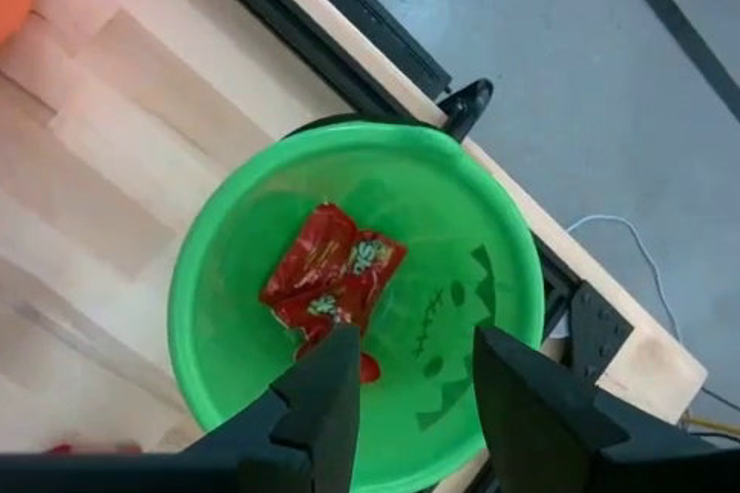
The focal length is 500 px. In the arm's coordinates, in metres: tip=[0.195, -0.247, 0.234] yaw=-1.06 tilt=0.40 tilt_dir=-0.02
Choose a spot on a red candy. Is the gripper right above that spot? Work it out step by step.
Red candy: at (331, 279)
Going straight down, the gripper lands at: (327, 290)
Error right in the image ≈ 0.004 m
Error up in the image ≈ 0.007 m
Image right, in the arm's axes = (cos(yaw), sin(yaw)) = (cos(-1.06), sin(-1.06)) = (0.489, -0.872)
Image up, in the arm's axes = (-sin(yaw), cos(yaw)) = (0.872, 0.489)
Move = error right × image right + error up × image up = 0.004 × (0.489, -0.872) + 0.007 × (0.872, 0.489) = (0.008, 0.000) m
Target = tip + move = (0.195, -0.247) + (0.008, 0.000) = (0.203, -0.247) m
Length of the move = √(0.008² + 0.000²) = 0.008 m
Lined up (within 0.02 m)? 0.008 < 0.02, so yes
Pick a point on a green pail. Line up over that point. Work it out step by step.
Green pail: at (415, 225)
Going straight down, the gripper lands at: (327, 290)
Error right in the image ≈ 0.051 m
Error up in the image ≈ 0.040 m
Image right, in the arm's axes = (cos(yaw), sin(yaw)) = (cos(-1.06), sin(-1.06)) = (0.489, -0.872)
Image up, in the arm's axes = (-sin(yaw), cos(yaw)) = (0.872, 0.489)
Move = error right × image right + error up × image up = 0.051 × (0.489, -0.872) + 0.040 × (0.872, 0.489) = (0.060, -0.025) m
Target = tip + move = (0.195, -0.247) + (0.060, -0.025) = (0.255, -0.272) m
Length of the move = √(0.060² + (-0.025)²) = 0.065 m
Lined up before moving (within 0.02 m)? 0.065 ≥ 0.02, so no
